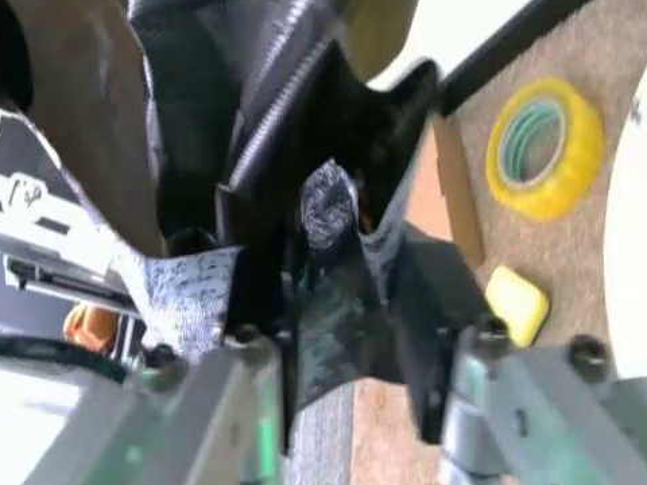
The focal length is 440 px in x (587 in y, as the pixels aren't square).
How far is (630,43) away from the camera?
484 mm

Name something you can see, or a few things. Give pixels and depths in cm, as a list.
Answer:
- small yellow block (514, 301): 50.9 cm

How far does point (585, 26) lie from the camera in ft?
1.75

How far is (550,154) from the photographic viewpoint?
20.71 inches

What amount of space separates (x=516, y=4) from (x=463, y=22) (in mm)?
64

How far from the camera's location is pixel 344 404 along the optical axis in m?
0.78

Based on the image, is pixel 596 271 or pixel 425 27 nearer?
pixel 596 271

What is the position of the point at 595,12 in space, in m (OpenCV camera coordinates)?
(0.313, -0.200, 0.526)

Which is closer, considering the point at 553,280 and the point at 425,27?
the point at 553,280

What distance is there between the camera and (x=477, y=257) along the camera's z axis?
587mm

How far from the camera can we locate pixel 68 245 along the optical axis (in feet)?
3.20

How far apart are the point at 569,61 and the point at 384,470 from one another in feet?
1.56

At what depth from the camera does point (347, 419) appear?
0.76 m

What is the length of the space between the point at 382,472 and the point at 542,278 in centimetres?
31.2

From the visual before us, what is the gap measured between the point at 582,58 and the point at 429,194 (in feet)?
0.70

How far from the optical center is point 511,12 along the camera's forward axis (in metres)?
0.57

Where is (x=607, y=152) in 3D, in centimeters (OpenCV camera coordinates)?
(29.6, -7.1, 47.9)

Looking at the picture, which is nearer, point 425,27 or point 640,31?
point 640,31
